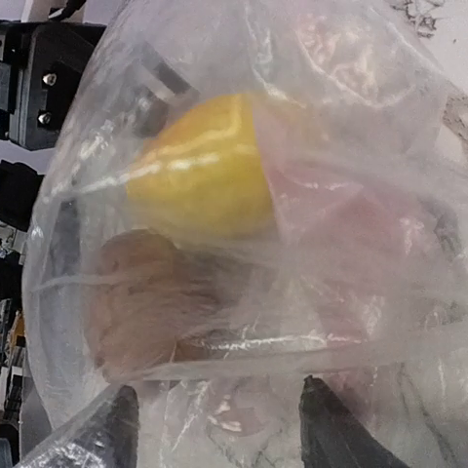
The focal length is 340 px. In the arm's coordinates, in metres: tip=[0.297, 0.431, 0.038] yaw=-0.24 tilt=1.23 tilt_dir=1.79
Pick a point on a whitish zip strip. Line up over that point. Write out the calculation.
Whitish zip strip: pixel (299, 346)
Where the gripper would land: (276, 401)
Gap right in the image ~ 0.013 m
Gap up in the image ~ 0.018 m
Image right, in the arm's axes = (cos(yaw), sin(yaw)) = (cos(-0.24), sin(-0.24)) = (0.971, -0.238)
Image up, in the arm's axes = (-sin(yaw), cos(yaw)) = (0.238, 0.971)
Move = gap right * image right + gap up * image up = 0.013 * (0.971, -0.238) + 0.018 * (0.238, 0.971) = (0.017, 0.014) m
New position = tip + move = (0.297, 0.431) + (0.017, 0.014) = (0.314, 0.445) m
Distance to move = sqrt(0.017**2 + 0.014**2) = 0.022 m
Lined up already (within 0.02 m)? 0.022 >= 0.02, so no
